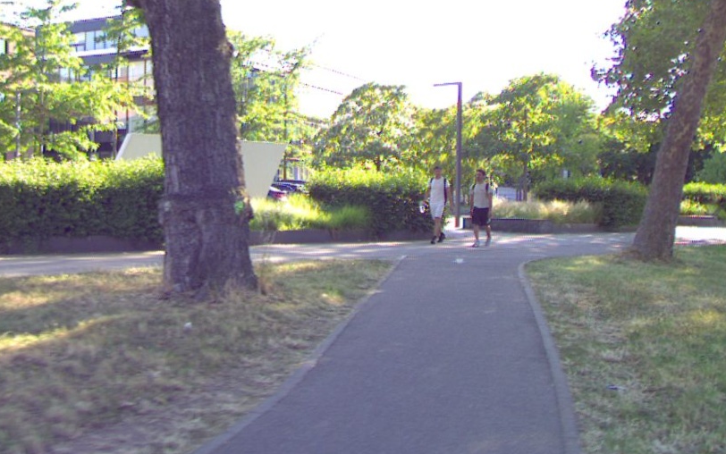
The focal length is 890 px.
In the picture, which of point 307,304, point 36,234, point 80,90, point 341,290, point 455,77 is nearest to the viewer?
point 307,304

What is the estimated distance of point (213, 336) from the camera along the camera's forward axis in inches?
289

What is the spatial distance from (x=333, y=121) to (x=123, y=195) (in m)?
36.2

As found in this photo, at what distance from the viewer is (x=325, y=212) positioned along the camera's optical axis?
20.9 metres

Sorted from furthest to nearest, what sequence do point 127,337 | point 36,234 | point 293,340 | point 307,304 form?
point 36,234 > point 307,304 > point 293,340 > point 127,337

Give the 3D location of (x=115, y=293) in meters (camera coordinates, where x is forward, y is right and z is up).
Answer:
(9.27, -2.65, -0.70)

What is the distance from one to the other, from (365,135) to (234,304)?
46.7 m

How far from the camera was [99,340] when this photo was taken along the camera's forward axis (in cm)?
703

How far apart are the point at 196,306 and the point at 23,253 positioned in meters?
6.59

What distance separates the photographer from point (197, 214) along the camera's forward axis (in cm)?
948

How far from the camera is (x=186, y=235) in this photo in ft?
31.3

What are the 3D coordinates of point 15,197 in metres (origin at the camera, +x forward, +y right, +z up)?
(14.36, -5.89, 0.46)

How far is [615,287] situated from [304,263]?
448cm

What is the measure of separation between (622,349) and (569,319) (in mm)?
1514

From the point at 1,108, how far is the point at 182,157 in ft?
98.1

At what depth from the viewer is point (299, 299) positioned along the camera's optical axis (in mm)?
9561

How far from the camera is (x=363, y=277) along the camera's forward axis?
41.5ft

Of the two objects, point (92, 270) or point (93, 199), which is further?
point (93, 199)

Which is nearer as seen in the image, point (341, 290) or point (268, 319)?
point (268, 319)

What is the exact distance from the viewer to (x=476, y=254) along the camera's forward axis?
1722 cm

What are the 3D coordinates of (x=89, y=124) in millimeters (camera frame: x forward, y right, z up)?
(36187, -11518, 4175)

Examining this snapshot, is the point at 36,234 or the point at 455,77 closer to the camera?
the point at 36,234

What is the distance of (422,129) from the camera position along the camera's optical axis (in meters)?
52.8
